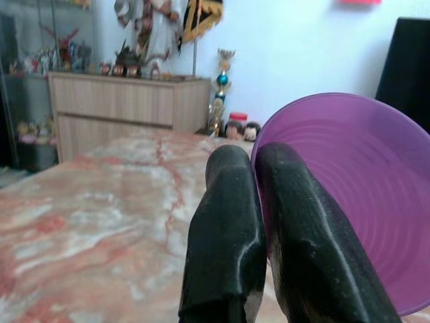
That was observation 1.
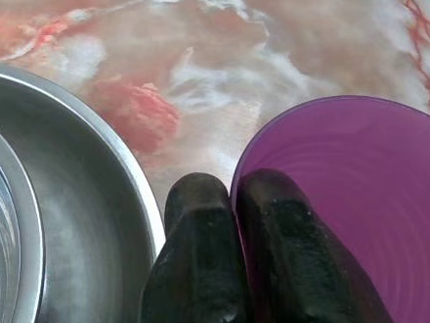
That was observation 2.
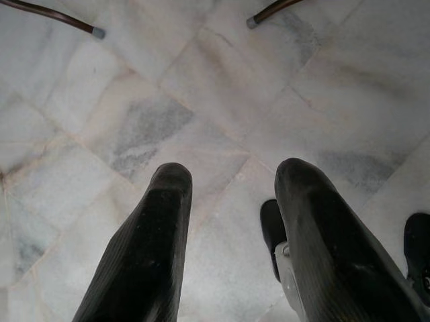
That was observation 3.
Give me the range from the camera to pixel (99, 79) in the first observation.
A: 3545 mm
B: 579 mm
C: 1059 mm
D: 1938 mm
C: 1059 mm
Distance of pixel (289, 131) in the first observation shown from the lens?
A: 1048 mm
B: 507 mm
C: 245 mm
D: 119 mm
D: 119 mm
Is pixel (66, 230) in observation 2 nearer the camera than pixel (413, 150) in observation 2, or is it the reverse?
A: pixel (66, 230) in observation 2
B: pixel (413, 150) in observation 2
B: pixel (413, 150) in observation 2
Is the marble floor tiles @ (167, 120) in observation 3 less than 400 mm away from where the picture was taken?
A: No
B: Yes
A: No
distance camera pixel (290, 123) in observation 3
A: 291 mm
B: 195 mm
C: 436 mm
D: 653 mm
D: 653 mm
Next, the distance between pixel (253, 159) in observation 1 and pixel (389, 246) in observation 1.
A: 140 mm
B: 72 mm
B: 72 mm
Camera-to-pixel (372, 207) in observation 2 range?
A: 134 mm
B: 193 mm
A: 134 mm
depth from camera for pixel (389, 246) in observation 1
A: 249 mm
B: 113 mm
B: 113 mm
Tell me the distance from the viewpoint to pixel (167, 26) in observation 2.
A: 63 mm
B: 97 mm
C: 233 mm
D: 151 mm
C: 233 mm
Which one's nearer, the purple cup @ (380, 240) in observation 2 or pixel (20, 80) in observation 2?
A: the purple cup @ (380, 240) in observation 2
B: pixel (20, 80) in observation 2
A: the purple cup @ (380, 240) in observation 2
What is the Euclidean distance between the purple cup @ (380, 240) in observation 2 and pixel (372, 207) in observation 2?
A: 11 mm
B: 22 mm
A: 11 mm
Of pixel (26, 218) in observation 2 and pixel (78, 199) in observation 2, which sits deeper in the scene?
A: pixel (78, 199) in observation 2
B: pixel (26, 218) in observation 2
A: pixel (78, 199) in observation 2
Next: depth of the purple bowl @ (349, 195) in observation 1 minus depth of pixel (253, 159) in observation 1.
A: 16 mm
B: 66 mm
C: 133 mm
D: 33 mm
D: 33 mm
